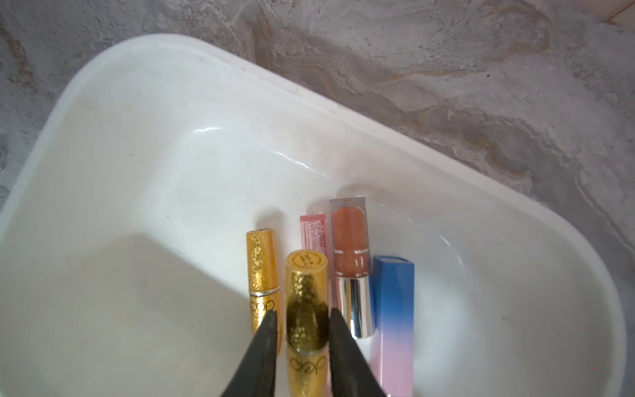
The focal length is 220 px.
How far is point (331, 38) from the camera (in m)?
0.163
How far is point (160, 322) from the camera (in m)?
0.156
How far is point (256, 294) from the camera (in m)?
0.130
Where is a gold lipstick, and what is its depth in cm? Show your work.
Location: (261, 244)
Endpoints: (249, 292), (278, 290)
Apparent size = √((278 - 249)² + (292 - 290)²) = 29 px
True size ≈ 1.7 cm
Depth = focal length × true size / apparent size = 220 × 1.7 / 29 = 12.9 cm
